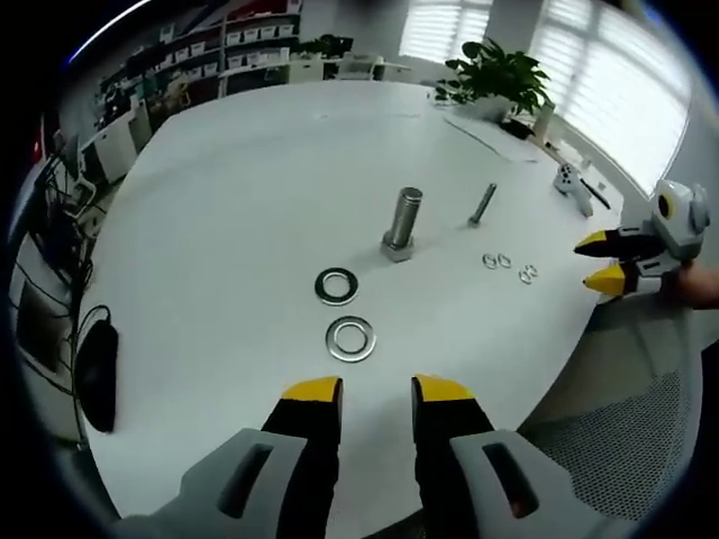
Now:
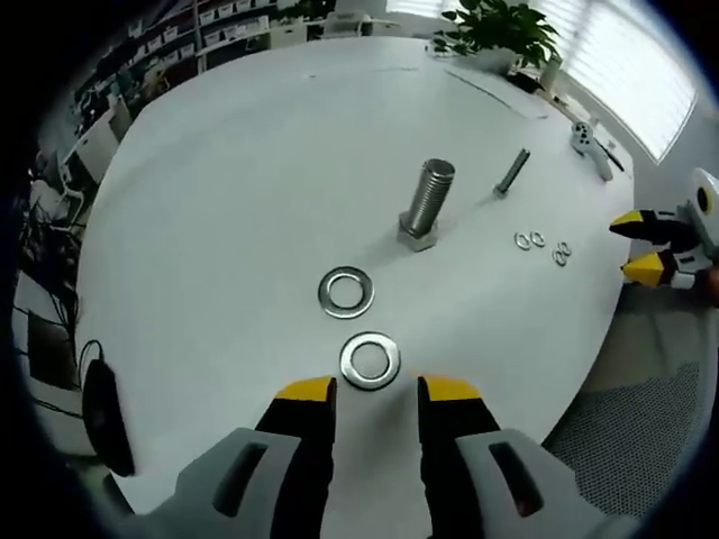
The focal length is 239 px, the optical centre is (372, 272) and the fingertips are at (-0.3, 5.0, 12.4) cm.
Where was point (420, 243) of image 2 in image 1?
[398, 255]
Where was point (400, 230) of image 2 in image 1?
[383, 244]
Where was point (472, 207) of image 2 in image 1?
[448, 230]
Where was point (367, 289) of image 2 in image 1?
[354, 285]
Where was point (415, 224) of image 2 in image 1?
[395, 239]
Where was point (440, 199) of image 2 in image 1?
[412, 218]
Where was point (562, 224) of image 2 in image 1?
[532, 250]
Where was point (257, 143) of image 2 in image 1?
[271, 168]
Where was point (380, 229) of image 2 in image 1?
[367, 244]
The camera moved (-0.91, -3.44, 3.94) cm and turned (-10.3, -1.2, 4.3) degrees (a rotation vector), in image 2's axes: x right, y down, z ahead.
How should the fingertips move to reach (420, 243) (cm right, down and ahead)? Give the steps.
Same point in image 1: (398, 255)
Lens distortion: small
With the camera's turn undone = (398, 255) rotated by (10.3, 1.2, -4.3) degrees = (401, 209)
Shift in y = 209 - 243 = -34 px
Pixels from centre = 209 - 272 = -63 px
Depth = (focal length * move down - pixels from centre * move ahead) / shift = (239 * (-3.44) - (-63) * 3.94) / (-34) = (-822.16 - (-248.22)) / (-34) = -573.94 / (-34) = 16.9 cm
Right of the camera ~ 3.5 cm
Down from the camera ~ -2.2 cm
From the fingertips = (right, down, depth) - fingertips = (3.5, -2.2, 16.9) - (-0.3, 5.0, 12.4) = (3.8, -7.2, 4.5) cm
If I closed now, would that point be between the fingertips? no
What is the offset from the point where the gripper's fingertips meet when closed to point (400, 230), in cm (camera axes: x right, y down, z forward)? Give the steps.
Same point in image 1: (383, 244)
Lens distortion: small
With the camera's turn undone = (383, 244) rotated by (10.3, 1.2, -4.3) degrees = (385, 198)
Shift in y = 198 - 230 = -32 px
Pixels from centre = 198 - 272 = -74 px
Depth = (focal length * move down - pixels from centre * move ahead) / shift = (239 * (-3.44) - (-74) * 3.94) / (-32) = (-822.16 - (-291.56)) / (-32) = -530.6 / (-32) = 16.6 cm
Right of the camera = (x - centre x) * depth / focal length = (400 - 372) * 16.6 / 239 = 1.9 cm
Down from the camera = (y - centre y) * depth / focal length = (230 - 272) * 16.6 / 239 = -2.9 cm
From the fingertips = (right, down, depth) - fingertips = (1.9, -2.9, 16.6) - (-0.3, 5.0, 12.4) = (2.2, -7.9, 4.2) cm
If I closed now, would that point be between the fingertips? no
